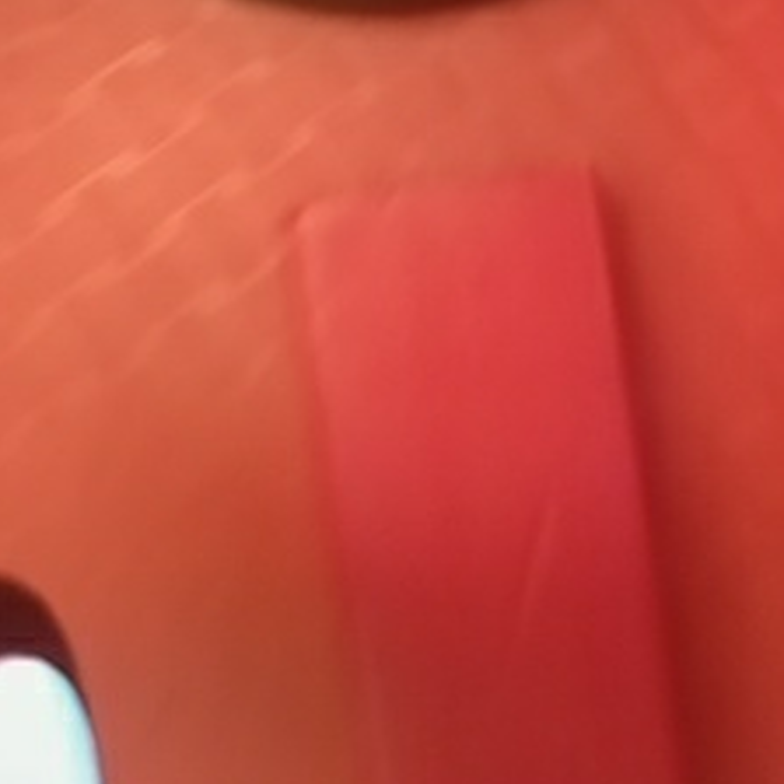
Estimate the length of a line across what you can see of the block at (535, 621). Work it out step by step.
True size: about 2.8 cm
Opposite edges: (358, 649), (659, 603)
Size in the image = sqrt((659 - 358)^2 + (649 - 603)^2) = 304 px
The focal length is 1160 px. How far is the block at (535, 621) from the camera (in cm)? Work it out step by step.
Distance from the camera = focal length * true size / size in the image = 1160 * 2.8 / 304 = 10.7 cm
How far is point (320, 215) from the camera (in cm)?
10.7
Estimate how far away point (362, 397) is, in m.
0.11
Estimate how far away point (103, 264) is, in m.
0.12
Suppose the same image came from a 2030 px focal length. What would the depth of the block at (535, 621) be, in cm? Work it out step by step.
Distance from the camera = focal length * true size / size in the image = 2030 * 2.8 / 304 = 18.7 cm
